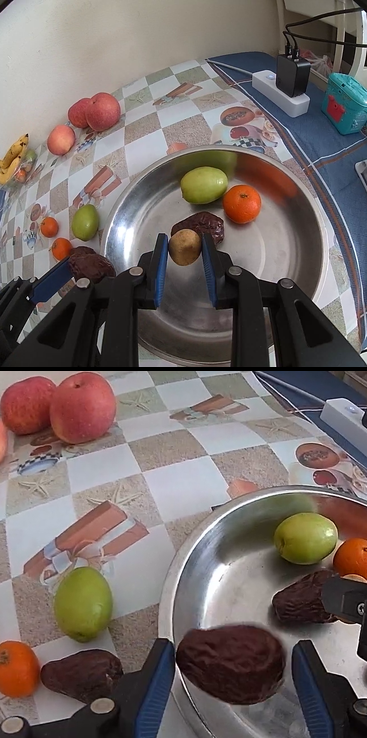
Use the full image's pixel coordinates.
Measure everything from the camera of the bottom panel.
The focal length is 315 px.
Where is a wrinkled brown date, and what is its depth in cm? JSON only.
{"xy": [231, 669], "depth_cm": 10.6}
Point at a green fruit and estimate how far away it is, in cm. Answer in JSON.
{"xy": [81, 602], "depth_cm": 16.6}
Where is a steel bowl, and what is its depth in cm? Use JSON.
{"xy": [194, 720], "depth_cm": 14.0}
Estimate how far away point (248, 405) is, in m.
0.369
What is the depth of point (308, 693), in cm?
9.2
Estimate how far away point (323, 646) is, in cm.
20.4
